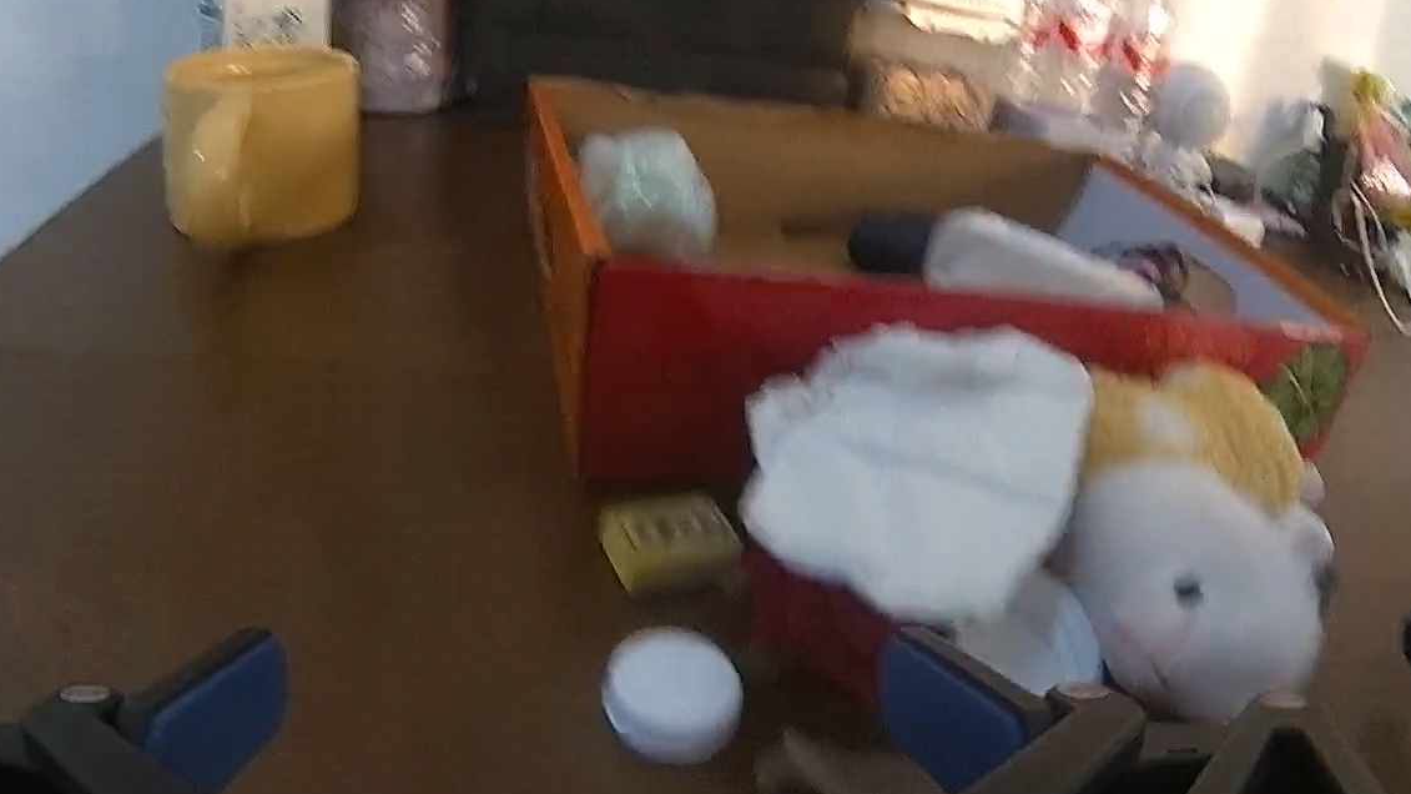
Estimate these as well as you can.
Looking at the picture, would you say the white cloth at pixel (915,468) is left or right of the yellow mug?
right

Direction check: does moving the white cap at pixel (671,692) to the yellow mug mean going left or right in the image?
left

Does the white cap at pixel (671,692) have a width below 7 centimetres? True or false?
true

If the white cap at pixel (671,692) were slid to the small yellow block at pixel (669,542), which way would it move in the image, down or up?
up

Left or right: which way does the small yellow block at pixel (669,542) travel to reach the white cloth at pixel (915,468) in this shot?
right

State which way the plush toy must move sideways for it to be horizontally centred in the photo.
left

